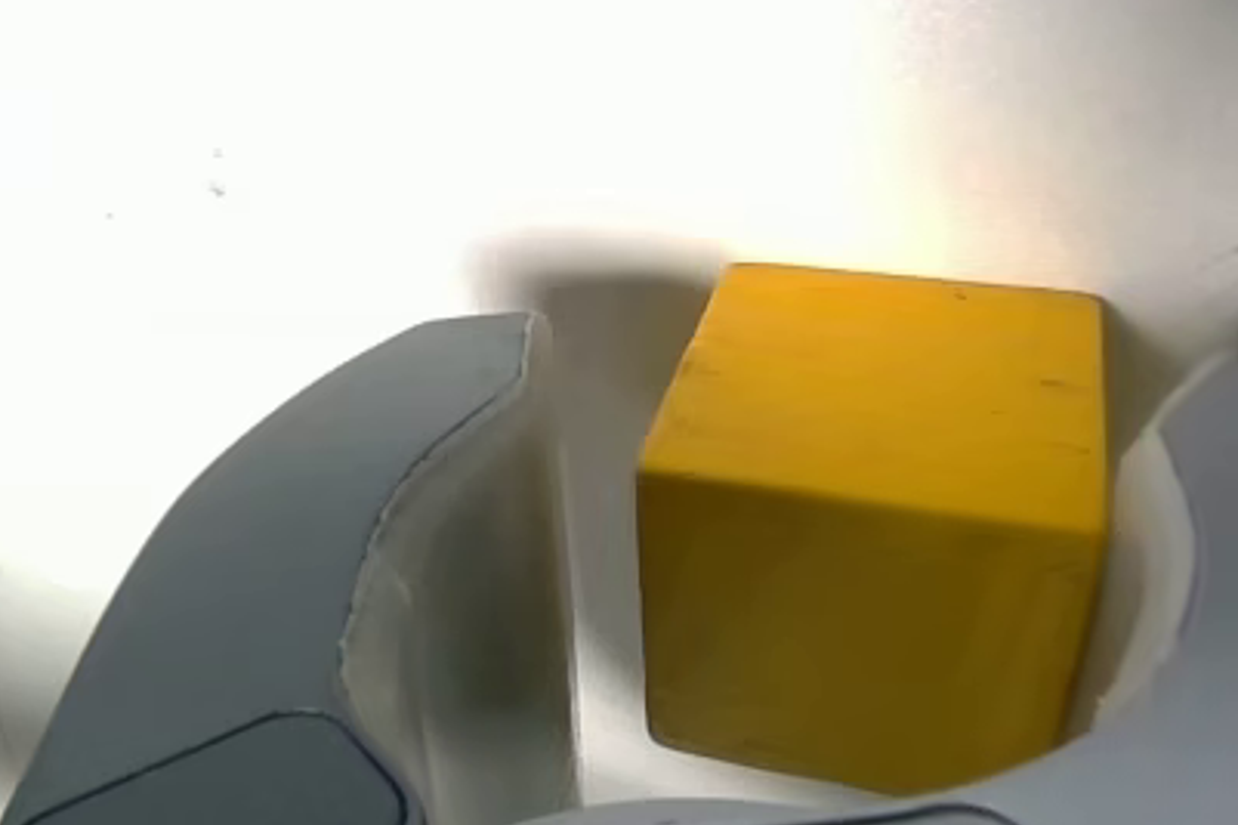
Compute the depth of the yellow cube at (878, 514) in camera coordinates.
10 centimetres, roughly.
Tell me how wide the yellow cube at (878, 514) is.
Around 4 centimetres across.
